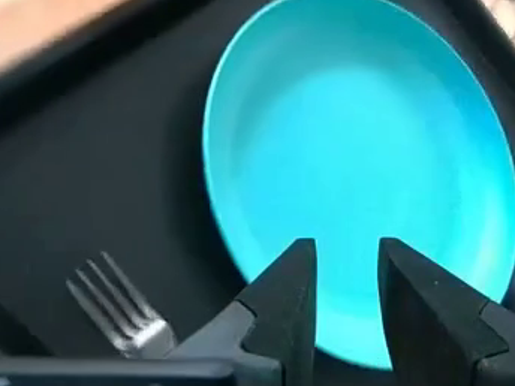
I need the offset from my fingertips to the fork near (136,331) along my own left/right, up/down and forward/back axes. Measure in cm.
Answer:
Left: 9.7 cm, then down: 10.0 cm, then forward: 10.5 cm.
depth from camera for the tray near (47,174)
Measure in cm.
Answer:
Roughly 24.4 cm.
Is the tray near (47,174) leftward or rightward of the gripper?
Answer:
Left.
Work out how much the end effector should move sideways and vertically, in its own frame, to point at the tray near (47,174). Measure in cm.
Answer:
Left: 14.3 cm, then down: 2.6 cm.
